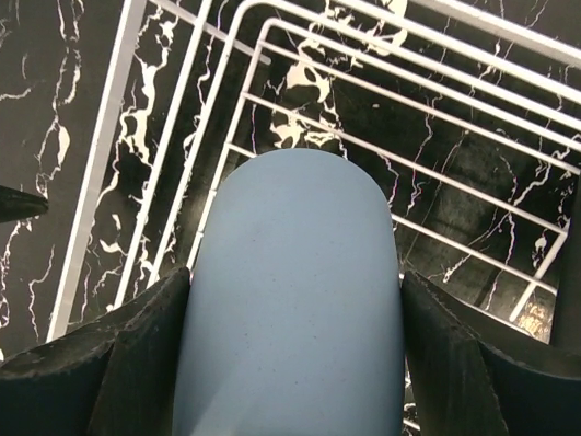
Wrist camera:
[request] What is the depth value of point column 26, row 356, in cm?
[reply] 7.8 cm.
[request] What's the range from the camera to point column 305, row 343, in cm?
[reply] 10.1 cm.
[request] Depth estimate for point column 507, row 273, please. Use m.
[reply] 0.257 m.
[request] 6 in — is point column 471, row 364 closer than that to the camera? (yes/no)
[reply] Yes.
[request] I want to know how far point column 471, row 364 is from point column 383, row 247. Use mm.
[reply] 62 mm.
